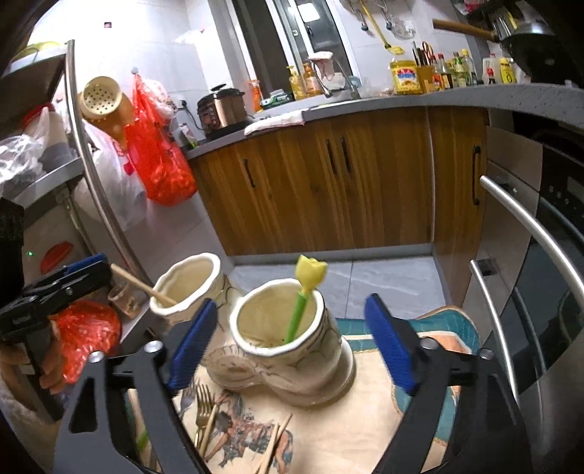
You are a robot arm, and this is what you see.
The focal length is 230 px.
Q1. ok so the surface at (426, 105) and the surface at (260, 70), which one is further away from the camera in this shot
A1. the surface at (260, 70)

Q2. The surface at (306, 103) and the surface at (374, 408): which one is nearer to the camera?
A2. the surface at (374, 408)

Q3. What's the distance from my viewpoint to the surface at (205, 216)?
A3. 1242 mm

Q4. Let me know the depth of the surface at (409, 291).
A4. 897 mm

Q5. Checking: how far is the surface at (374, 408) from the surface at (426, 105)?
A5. 870 mm

